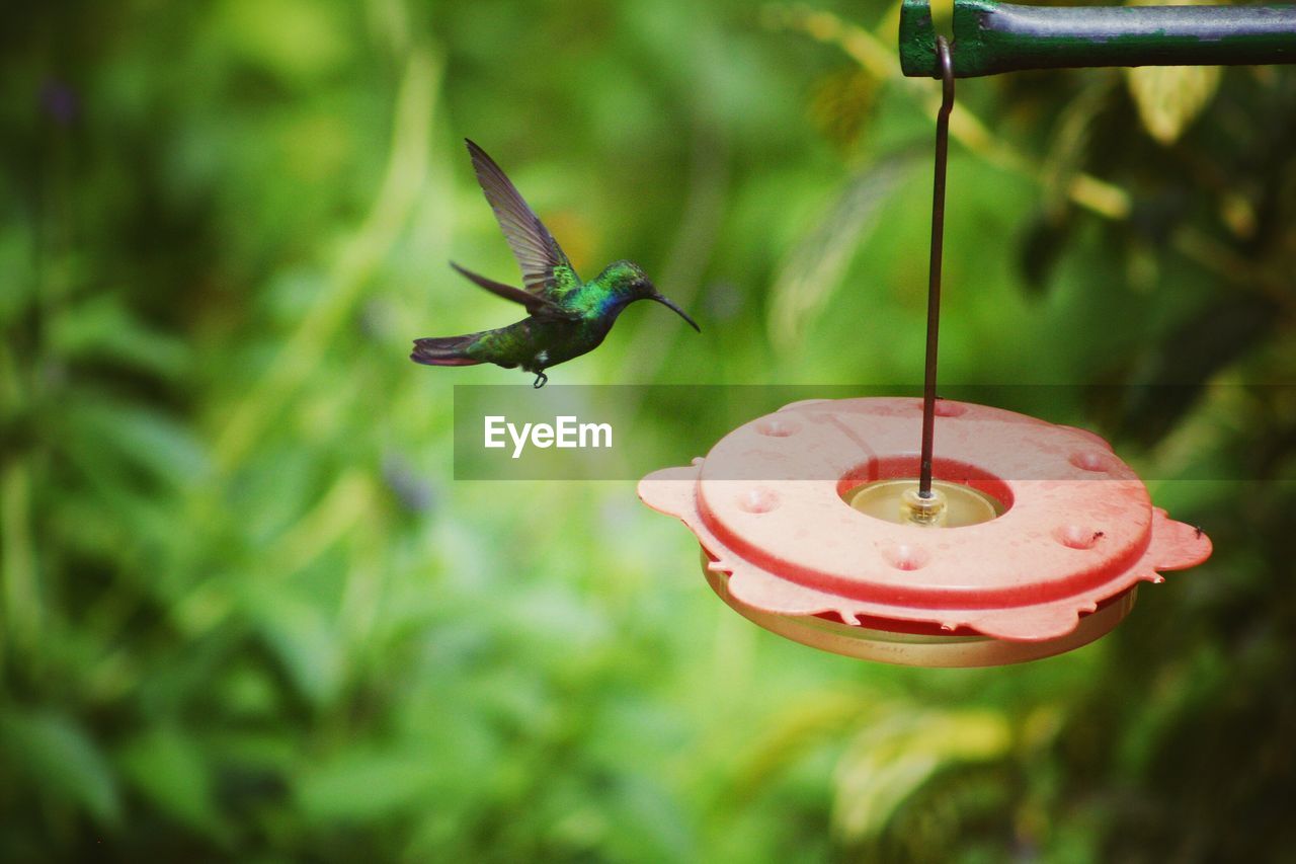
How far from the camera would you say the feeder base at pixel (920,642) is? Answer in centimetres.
I'd say 70.8 cm.
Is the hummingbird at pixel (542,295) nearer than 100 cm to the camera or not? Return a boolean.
true
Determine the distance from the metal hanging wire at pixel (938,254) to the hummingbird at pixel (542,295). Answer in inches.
roughly 6.1 in
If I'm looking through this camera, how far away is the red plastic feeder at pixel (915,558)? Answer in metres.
It's roughly 0.712 m from the lens.
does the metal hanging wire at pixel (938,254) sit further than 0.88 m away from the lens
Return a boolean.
false
